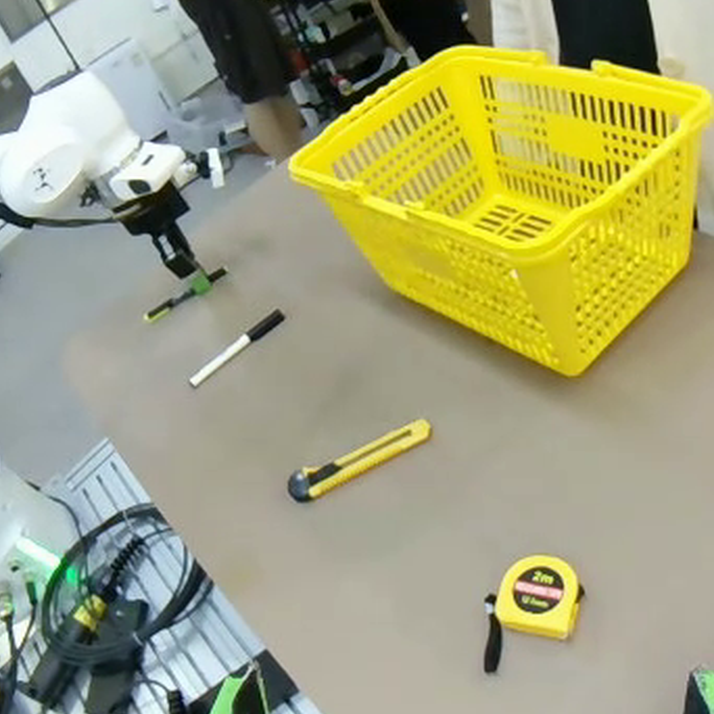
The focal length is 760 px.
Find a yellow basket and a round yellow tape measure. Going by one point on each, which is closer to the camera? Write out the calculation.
Yellow basket: at (512, 186), depth ≈ 85.5 cm
Round yellow tape measure: at (539, 593), depth ≈ 54.6 cm
Compare the depths: 54.6 < 85.5
Closer: round yellow tape measure
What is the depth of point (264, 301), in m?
0.907
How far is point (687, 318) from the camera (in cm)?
68.8
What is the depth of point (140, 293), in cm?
102.5
